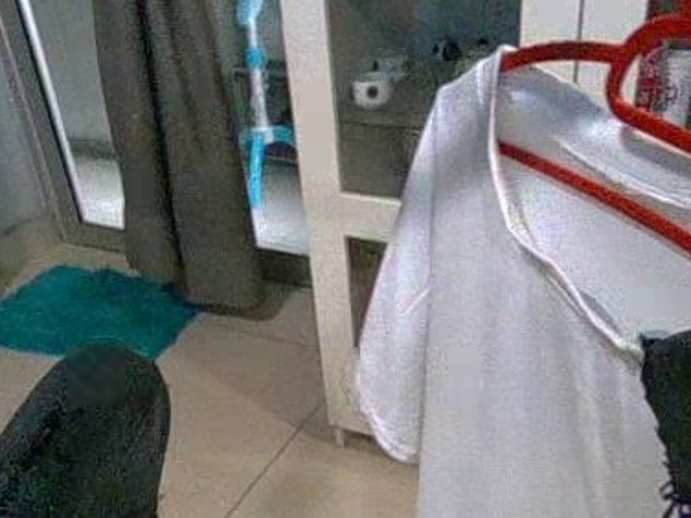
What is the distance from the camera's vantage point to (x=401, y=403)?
0.500 m

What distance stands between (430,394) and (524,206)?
162 mm

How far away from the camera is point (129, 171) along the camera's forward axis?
1.387 m

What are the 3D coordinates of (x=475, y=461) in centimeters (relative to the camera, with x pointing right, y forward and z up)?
(8.0, 44.6, -12.5)

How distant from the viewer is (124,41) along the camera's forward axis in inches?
50.44

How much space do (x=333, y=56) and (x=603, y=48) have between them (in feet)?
2.044

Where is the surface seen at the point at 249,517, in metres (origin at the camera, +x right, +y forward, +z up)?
(-0.142, 1.067, -0.380)

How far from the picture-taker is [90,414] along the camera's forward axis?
77mm

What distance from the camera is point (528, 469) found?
1.342 ft

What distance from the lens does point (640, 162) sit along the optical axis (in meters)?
0.299

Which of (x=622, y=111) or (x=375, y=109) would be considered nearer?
(x=622, y=111)

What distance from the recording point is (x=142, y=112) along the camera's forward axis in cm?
132.9

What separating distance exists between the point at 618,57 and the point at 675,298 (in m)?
0.098

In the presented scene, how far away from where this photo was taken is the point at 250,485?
3.673ft

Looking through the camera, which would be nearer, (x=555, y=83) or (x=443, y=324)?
(x=555, y=83)

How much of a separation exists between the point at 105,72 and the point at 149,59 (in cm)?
8.7

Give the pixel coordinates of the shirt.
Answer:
(600, 465)

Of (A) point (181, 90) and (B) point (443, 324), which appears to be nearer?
(B) point (443, 324)
